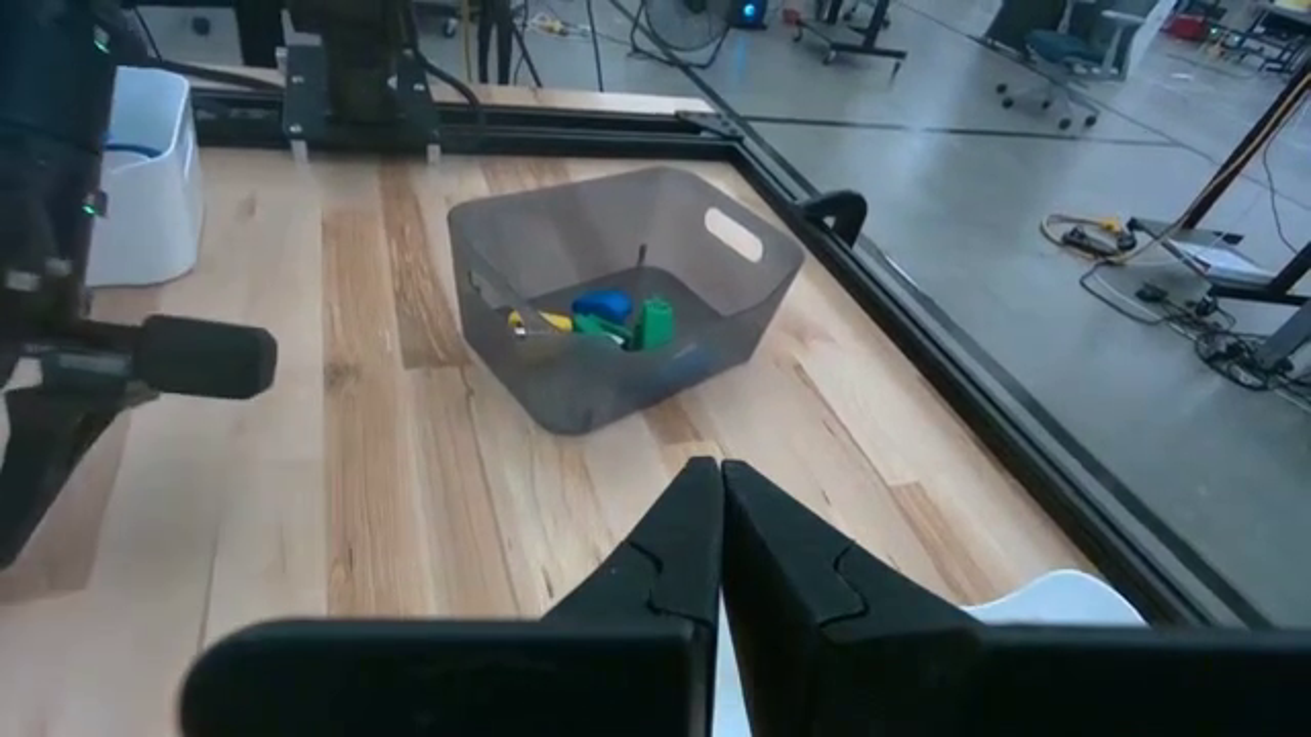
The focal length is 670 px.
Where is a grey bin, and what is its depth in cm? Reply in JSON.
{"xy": [603, 234], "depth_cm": 48.3}
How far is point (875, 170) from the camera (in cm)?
325.5
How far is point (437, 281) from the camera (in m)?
0.47
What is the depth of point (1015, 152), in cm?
385.2
